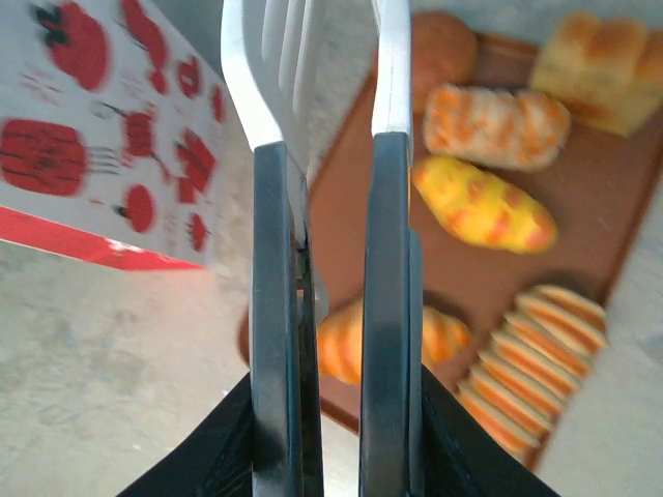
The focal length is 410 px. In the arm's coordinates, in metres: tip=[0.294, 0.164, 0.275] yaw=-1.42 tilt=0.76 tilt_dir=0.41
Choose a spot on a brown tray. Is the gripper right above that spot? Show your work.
Brown tray: pixel (597, 188)
Where the gripper would land: (337, 384)
Error right in the picture ~ 0.159 m
Error up in the picture ~ 0.137 m
Picture right, in the arm's axes = (cos(yaw), sin(yaw)) = (cos(-1.42), sin(-1.42)) = (0.150, -0.989)
Picture up, in the arm's axes = (-sin(yaw), cos(yaw)) = (0.989, 0.150)
Move = error right * picture right + error up * picture up = 0.159 * (0.150, -0.989) + 0.137 * (0.989, 0.150) = (0.159, -0.137) m
Goal = tip + move = (0.294, 0.164) + (0.159, -0.137) = (0.453, 0.027) m
Length of the move = sqrt(0.159**2 + (-0.137)**2) = 0.210 m
Lined up (within 0.02 m)? 0.210 >= 0.02, so no
